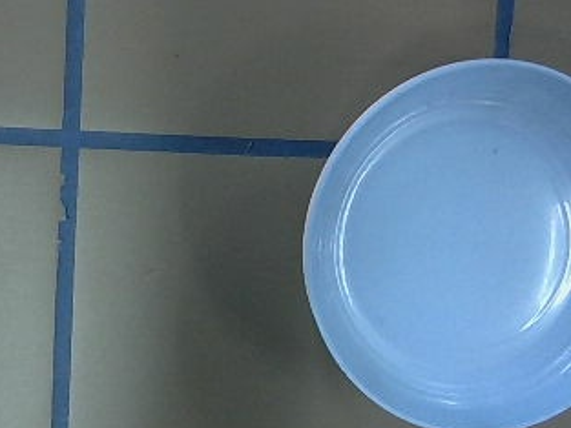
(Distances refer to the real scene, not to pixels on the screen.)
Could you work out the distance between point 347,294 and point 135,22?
19.4 cm.
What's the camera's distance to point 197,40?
47.6 cm.
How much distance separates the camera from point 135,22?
47.0 cm.
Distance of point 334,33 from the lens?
48.7 cm.
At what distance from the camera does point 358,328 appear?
48.4 cm.
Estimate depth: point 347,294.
48.4 cm.
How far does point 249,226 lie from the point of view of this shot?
48.6 cm.
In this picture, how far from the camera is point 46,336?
47.2 cm.
